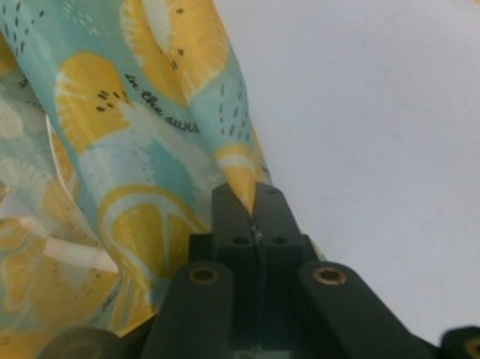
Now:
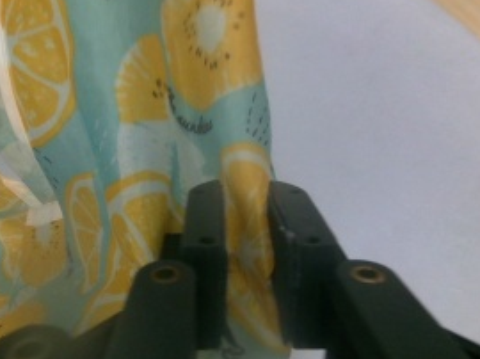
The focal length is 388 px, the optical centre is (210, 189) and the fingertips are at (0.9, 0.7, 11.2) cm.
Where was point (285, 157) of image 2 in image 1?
[296, 155]
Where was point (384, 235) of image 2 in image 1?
[406, 236]
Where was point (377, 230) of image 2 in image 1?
[398, 231]
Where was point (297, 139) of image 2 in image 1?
[309, 137]
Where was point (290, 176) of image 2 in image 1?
[302, 175]
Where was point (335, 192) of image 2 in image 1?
[351, 192]
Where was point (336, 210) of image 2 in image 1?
[353, 210]
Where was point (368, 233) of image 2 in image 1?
[388, 234]
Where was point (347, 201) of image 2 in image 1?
[364, 201]
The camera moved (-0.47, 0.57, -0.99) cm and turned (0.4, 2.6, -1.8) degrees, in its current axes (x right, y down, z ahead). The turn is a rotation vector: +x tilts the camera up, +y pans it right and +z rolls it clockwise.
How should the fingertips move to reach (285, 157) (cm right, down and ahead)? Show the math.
In image 1: (296, 155)
Lens distortion: small
Corrected for the turn = (296, 155) rotated by (-0.4, -2.6, 1.8) degrees = (279, 160)
Shift in x = 279 - 285 = -6 px, too small to triangulate
Estimated depth ~ 35.0 cm
Right of the camera = (x - centre x) * depth / focal length = (285 - 210) * 35.0 / 388 = 6.8 cm
Down from the camera = (y - centre y) * depth / focal length = (157 - 189) * 35.0 / 388 = -2.9 cm
From the fingertips = (right, down, depth) - fingertips = (6.8, -2.9, 35.0) - (0.9, 0.7, 11.2) = (5.9, -3.6, 23.8) cm
Would the fingertips close on that exact spot? no
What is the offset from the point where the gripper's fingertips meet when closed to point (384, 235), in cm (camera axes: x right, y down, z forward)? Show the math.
In image 1: (406, 236)
Lens distortion: small
Corrected for the turn = (406, 236) rotated by (-0.4, -2.6, 1.8) degrees = (383, 243)
Shift in y = 243 - 235 = 8 px, too small to triangulate
Estimated depth ~ 32.9 cm
Right of the camera = (x - centre x) * depth / focal length = (384 - 210) * 32.9 / 388 = 14.8 cm
Down from the camera = (y - centre y) * depth / focal length = (235 - 189) * 32.9 / 388 = 3.9 cm
From the fingertips = (right, down, depth) - fingertips = (14.8, 3.9, 32.9) - (0.9, 0.7, 11.2) = (13.9, 3.2, 21.7) cm
Would the fingertips close on that exact spot? no
